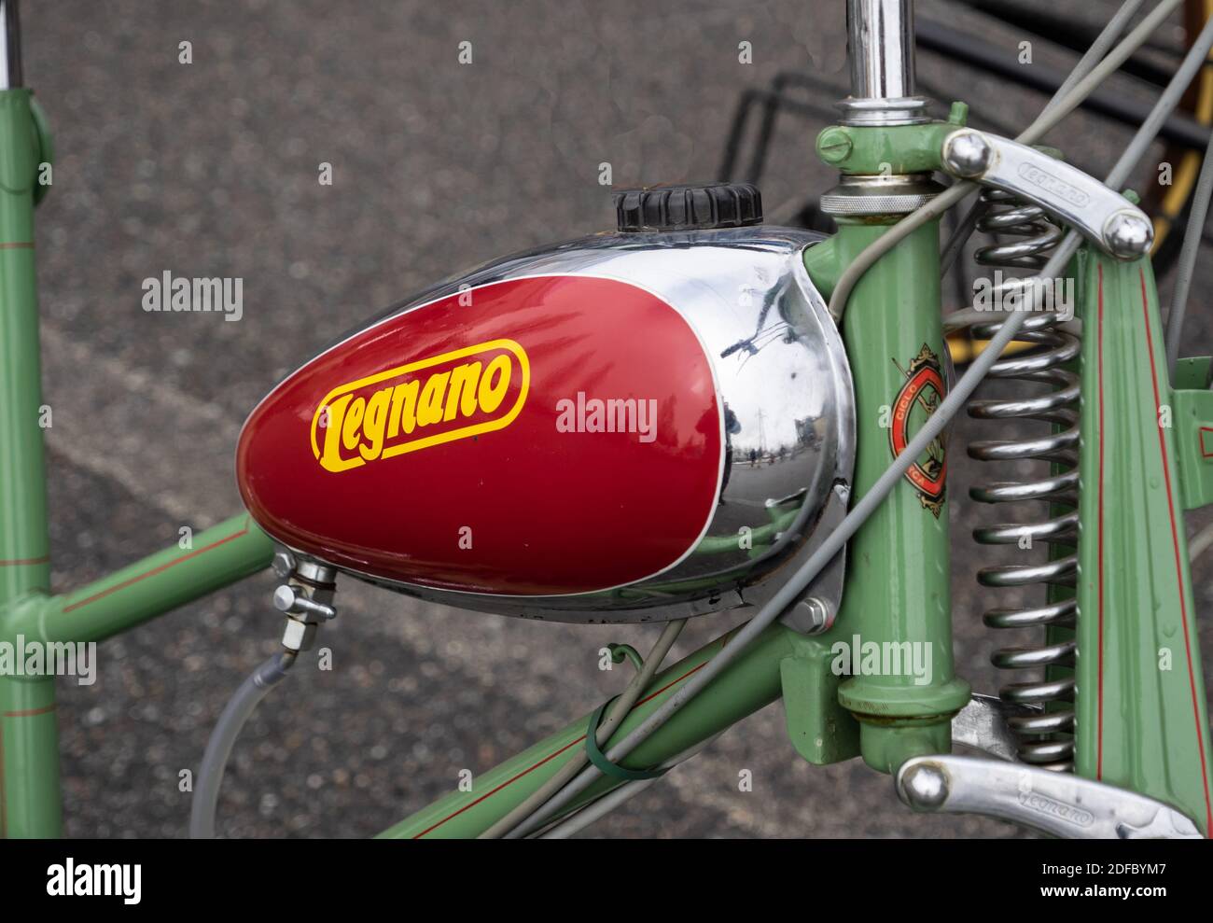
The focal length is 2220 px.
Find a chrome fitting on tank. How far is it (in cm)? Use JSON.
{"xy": [303, 598], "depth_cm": 101.0}
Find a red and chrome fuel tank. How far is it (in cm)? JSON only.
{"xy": [571, 431], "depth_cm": 87.7}
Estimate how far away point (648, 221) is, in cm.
92.5
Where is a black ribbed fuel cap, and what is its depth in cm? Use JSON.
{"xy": [688, 206], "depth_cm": 91.9}
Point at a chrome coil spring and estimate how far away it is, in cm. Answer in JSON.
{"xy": [1052, 486], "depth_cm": 89.5}
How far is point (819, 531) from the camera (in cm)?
88.1
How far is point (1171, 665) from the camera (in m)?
0.86
